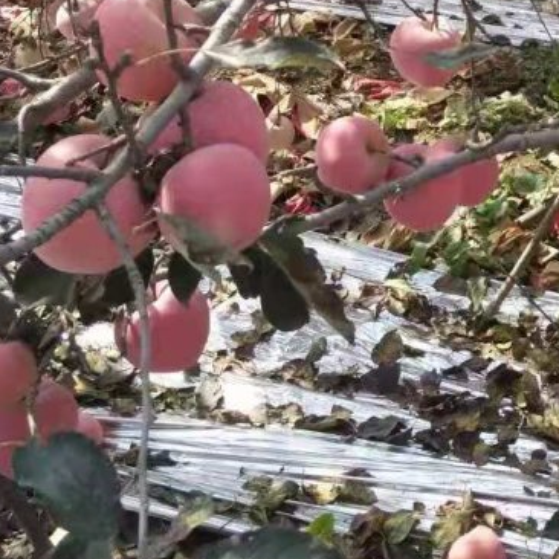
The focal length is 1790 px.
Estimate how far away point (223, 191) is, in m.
1.045
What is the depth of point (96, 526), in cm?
105.3
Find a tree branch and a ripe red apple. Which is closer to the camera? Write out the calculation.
Tree branch: pixel (468, 158), depth: about 138.2 cm
Ripe red apple: pixel (87, 226), depth: about 112.2 cm
Depths: 112.2 < 138.2
Answer: ripe red apple
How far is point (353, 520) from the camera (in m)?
2.067
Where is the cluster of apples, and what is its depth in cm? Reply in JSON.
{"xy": [188, 185], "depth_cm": 104.6}
